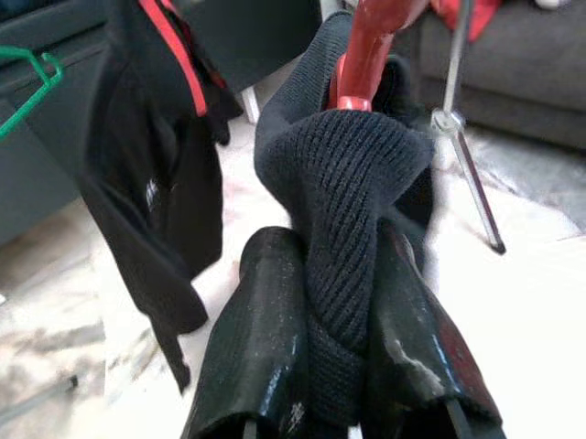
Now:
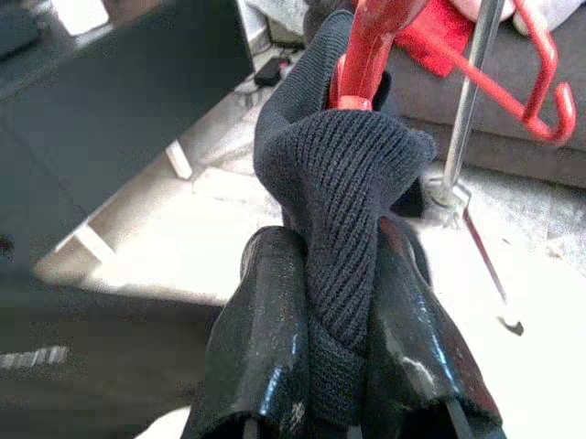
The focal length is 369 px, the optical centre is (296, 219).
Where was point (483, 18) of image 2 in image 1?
out of view
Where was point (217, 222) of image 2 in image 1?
hidden
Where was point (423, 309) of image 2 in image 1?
on the gripper
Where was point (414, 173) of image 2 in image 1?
on the gripper
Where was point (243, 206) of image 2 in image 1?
hidden
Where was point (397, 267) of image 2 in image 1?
on the gripper
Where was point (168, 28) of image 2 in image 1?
out of view
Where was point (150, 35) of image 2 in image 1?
out of view
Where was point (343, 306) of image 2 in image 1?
on the gripper
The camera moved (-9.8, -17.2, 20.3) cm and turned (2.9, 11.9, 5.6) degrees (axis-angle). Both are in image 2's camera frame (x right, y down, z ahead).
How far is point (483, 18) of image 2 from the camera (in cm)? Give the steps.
Same point in image 1: out of view, so can't triangulate
Estimated depth ≈ 45.5 cm
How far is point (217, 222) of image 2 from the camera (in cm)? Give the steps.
Same point in image 1: hidden, so can't triangulate
Estimated depth ≈ 109.1 cm
